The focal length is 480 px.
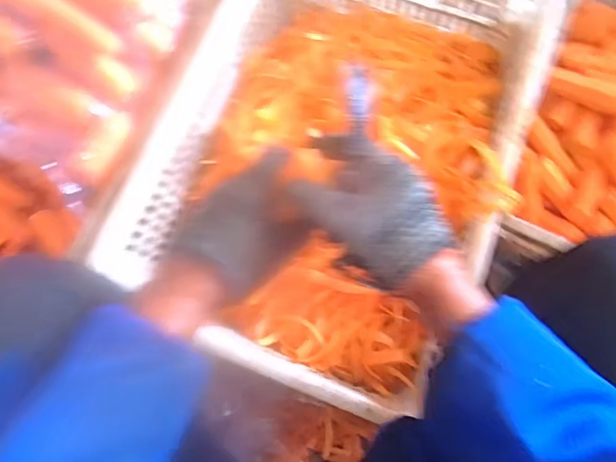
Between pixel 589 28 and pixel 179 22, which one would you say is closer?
pixel 179 22

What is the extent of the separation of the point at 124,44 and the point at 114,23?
1.02 inches

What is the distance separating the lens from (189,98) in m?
0.620

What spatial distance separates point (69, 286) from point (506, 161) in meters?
0.501

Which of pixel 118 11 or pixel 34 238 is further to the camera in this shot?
pixel 34 238

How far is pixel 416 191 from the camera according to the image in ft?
1.161

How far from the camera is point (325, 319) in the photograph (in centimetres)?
62.5

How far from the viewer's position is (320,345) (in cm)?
60.5

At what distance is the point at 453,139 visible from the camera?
2.047 feet

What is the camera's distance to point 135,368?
0.348 meters

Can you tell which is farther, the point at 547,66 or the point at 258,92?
the point at 258,92

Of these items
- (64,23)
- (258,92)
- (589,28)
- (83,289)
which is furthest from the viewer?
(589,28)

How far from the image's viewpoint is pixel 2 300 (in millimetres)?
409

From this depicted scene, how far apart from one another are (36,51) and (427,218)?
0.504m

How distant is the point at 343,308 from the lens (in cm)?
62.3

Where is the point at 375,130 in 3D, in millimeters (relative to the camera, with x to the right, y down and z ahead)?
(93, -137, 638)

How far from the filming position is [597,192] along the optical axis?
690 millimetres

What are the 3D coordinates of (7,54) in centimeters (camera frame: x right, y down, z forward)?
(-35.2, -21.0, 57.0)

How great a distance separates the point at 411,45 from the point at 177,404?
23.94 inches

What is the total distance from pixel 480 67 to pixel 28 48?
611 millimetres

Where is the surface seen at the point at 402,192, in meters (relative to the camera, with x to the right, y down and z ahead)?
(0.071, -0.030, 0.355)

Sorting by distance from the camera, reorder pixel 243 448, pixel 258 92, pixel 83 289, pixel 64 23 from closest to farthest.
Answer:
pixel 83 289
pixel 64 23
pixel 243 448
pixel 258 92

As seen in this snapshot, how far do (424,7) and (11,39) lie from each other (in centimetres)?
60.1
